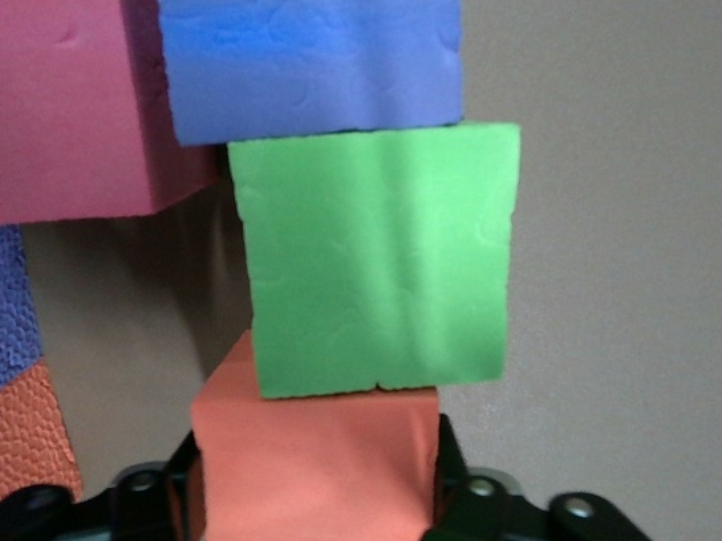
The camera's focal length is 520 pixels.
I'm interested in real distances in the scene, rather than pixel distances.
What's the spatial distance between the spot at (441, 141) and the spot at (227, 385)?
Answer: Roughly 0.082 metres.
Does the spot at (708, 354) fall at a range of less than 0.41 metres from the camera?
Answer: Yes.
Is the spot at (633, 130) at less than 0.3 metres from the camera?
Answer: Yes.
